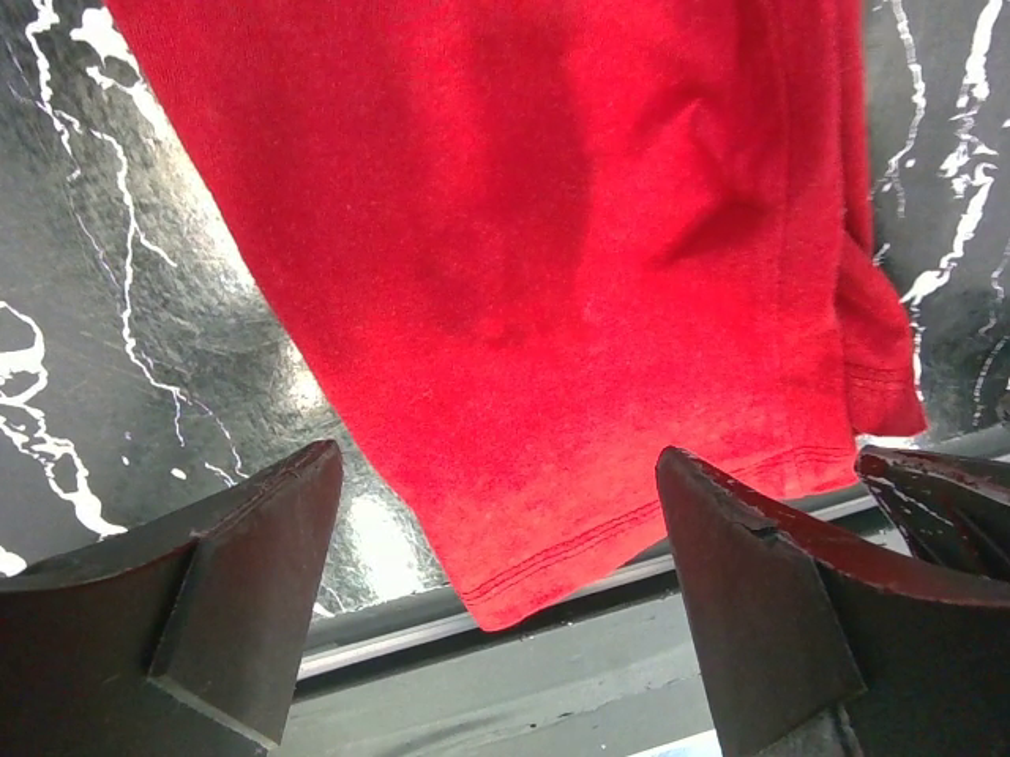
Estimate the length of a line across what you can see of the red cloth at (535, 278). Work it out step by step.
Actual span ≈ 17.3 cm
Endpoints: (280, 317), (869, 228)
Span in pixels = √((869 - 280)² + (317 - 228)²) = 596 px
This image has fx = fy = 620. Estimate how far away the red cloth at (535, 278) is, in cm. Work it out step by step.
Depth = focal length × actual span / span in pixels = 620 × 17.3 / 596 = 18.0 cm
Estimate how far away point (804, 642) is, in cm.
8.0
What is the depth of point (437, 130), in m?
0.145
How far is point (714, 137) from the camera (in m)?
0.154
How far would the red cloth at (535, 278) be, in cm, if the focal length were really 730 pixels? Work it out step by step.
Depth = focal length × actual span / span in pixels = 730 × 17.3 / 596 = 21.2 cm
